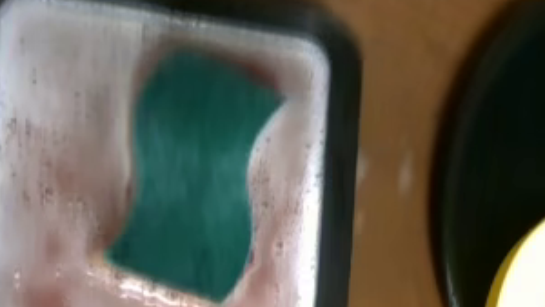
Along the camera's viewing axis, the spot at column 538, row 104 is 39.1 cm out.
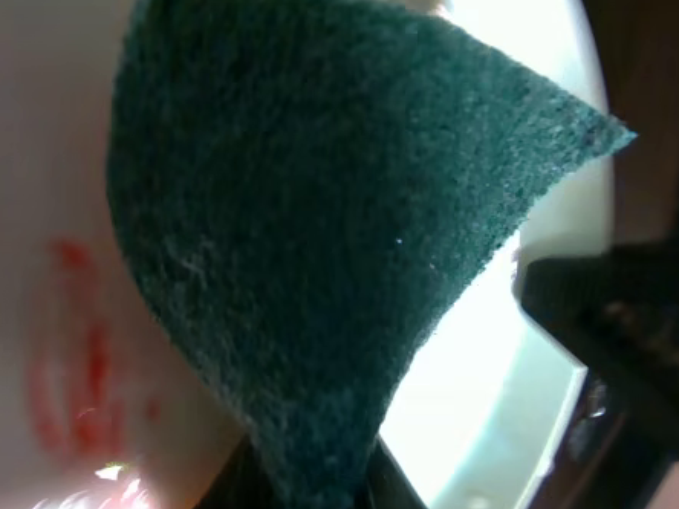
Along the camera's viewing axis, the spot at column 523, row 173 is 8.8 cm out.
